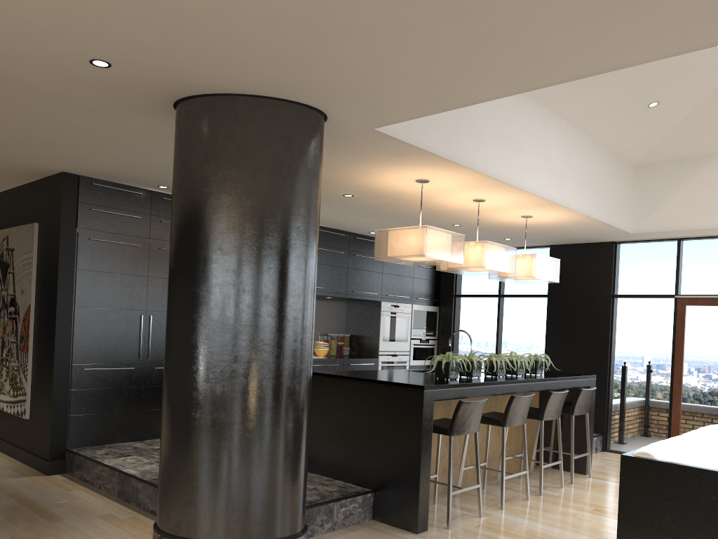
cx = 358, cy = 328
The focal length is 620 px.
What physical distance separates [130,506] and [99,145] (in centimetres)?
276

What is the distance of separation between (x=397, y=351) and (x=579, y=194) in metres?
3.72

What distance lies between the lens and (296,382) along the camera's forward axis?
3613mm

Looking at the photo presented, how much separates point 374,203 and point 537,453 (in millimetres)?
3342

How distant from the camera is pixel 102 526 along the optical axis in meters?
4.30

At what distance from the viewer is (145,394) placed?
20.4ft

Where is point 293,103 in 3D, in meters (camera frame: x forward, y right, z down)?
(3.54, -0.38, -1.29)

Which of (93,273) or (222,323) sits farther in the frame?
(93,273)

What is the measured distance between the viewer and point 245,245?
348 cm

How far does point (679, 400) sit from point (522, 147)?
4031 millimetres

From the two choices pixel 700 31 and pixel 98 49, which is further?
pixel 98 49

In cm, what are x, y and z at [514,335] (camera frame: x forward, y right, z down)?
(907, 228, 9)

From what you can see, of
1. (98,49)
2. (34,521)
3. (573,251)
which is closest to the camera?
(98,49)

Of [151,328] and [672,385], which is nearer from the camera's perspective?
[151,328]

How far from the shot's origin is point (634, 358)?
7906 mm

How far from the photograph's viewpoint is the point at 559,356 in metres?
8.48

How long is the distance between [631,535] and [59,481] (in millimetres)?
4569

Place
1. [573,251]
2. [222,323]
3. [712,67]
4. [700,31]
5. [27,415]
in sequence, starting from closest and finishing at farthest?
[700,31] < [222,323] < [712,67] < [27,415] < [573,251]

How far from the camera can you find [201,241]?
3.50 metres

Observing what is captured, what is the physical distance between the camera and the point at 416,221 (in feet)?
23.8

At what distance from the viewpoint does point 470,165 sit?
480 cm

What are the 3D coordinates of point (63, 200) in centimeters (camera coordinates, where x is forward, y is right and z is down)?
(557, -266, -116)

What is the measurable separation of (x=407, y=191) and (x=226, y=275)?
2704mm
